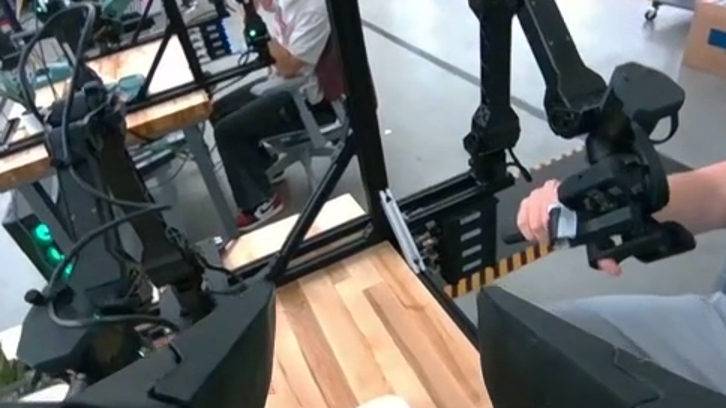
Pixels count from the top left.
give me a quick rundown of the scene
It's a workshop or lab with black robot arms mounted on dark frames around wooden work surfaces. Someone on the right has a hand on one of the black devices, and another person sits in a chair further back. The gripper's two dark jaws show at the bottom of the view.
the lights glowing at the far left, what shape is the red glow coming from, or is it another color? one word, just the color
Green
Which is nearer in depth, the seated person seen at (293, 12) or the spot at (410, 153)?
The seated person seen at (293, 12)
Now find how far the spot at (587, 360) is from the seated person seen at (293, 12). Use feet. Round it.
Roughly 7 ft
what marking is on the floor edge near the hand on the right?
It has diagonal yellow and black hazard stripes.
